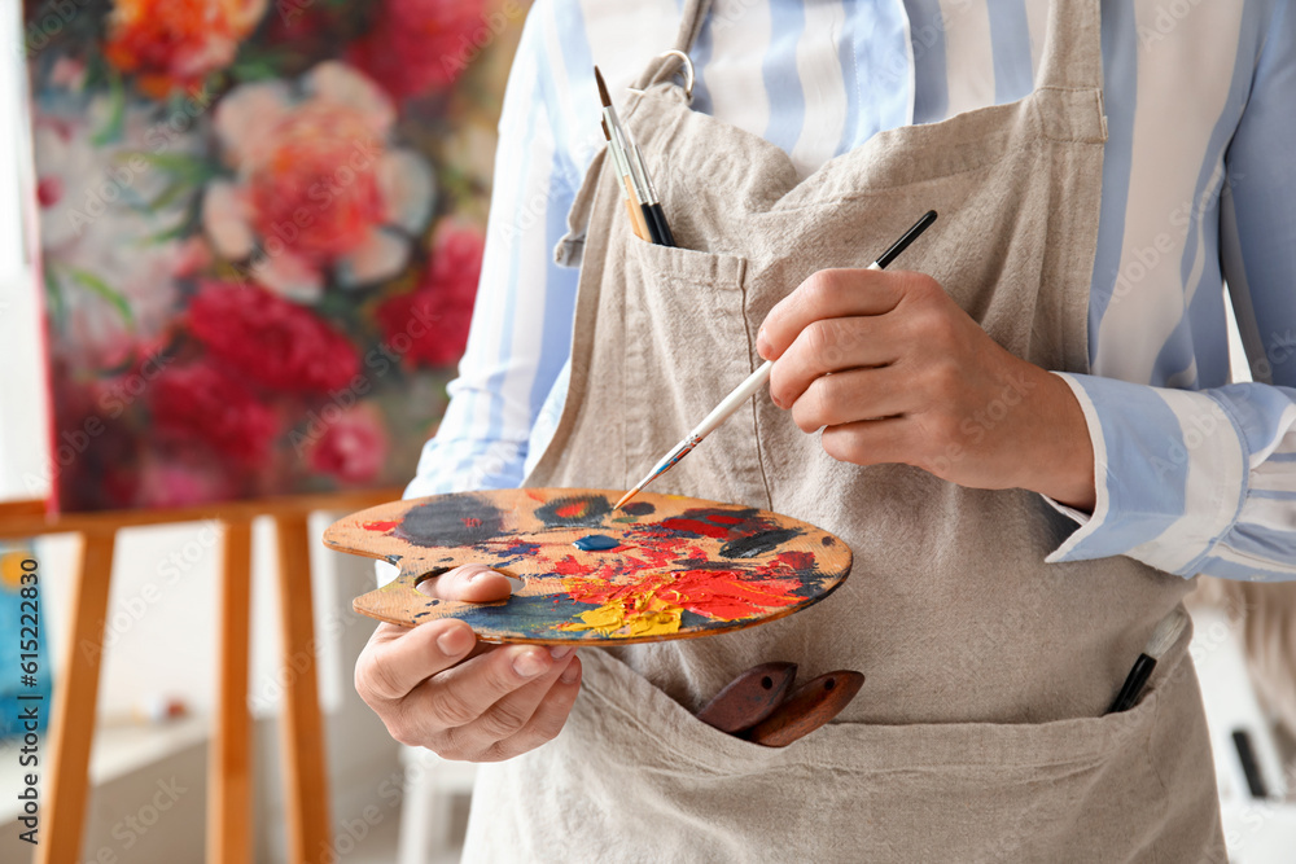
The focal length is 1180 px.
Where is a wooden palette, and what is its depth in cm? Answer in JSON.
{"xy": [604, 586], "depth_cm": 57.8}
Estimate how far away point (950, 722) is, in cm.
66.5
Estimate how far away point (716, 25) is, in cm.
77.1
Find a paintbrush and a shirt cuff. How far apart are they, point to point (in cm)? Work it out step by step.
Paintbrush: pixel (754, 381), depth ~ 62.8 cm
Shirt cuff: pixel (1155, 474), depth ~ 62.4 cm
Difference in the image plane ~ 21.7 cm
Depth difference = 62.8 - 62.4 = 0.4 cm
Straight-line distance = sqrt(difference in the image plane**2 + depth difference**2) = sqrt(21.7**2 + 0.4**2) = 21.7 cm
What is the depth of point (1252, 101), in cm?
66.0
